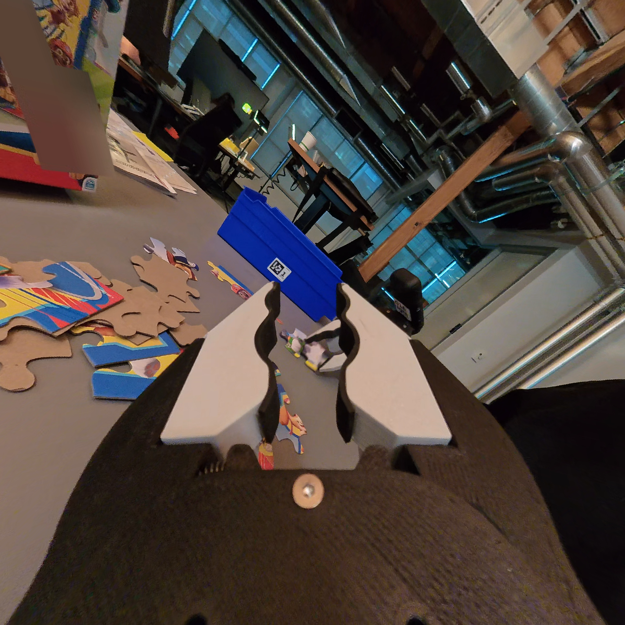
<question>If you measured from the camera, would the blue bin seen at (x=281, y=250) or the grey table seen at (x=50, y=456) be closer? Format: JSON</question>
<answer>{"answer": "grey table"}</answer>
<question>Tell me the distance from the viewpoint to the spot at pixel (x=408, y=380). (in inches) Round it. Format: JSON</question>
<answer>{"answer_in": 3}</answer>
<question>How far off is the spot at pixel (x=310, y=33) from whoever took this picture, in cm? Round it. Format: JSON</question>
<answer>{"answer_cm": 413}</answer>
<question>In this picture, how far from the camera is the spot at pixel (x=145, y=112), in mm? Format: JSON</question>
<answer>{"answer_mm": 1972}</answer>
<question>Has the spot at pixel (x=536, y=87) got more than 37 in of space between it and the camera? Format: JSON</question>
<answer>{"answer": true}</answer>
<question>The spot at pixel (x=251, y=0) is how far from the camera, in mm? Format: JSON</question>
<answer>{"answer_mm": 4696}</answer>
